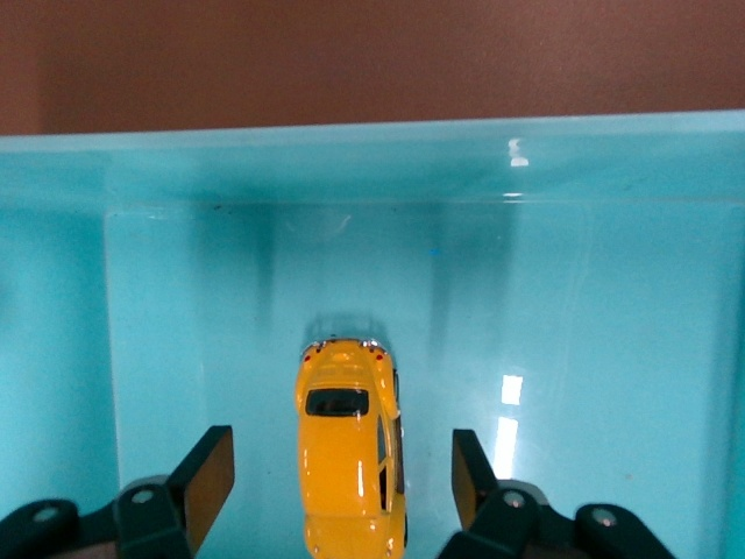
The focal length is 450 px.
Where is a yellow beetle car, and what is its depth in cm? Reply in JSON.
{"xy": [348, 445], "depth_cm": 18.0}
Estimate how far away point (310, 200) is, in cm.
20.4
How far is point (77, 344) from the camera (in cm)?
21.2
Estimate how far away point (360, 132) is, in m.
0.117
